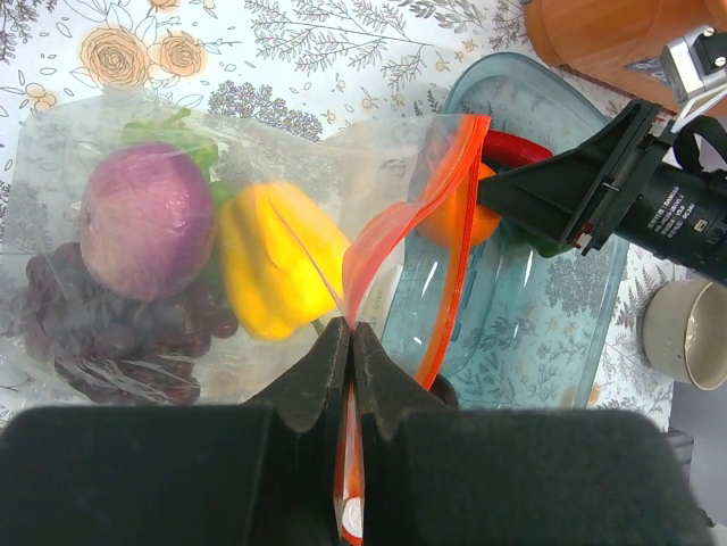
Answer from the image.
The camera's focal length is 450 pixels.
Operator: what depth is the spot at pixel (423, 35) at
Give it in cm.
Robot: 39.3 cm
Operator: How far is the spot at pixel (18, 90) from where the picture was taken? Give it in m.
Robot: 0.264 m
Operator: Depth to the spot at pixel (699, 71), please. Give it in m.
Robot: 0.276 m
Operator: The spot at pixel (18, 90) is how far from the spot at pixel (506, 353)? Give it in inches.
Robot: 18.1 in
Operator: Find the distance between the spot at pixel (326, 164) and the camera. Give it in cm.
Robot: 33.8 cm
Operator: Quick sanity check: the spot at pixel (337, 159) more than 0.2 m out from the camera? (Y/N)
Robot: Y
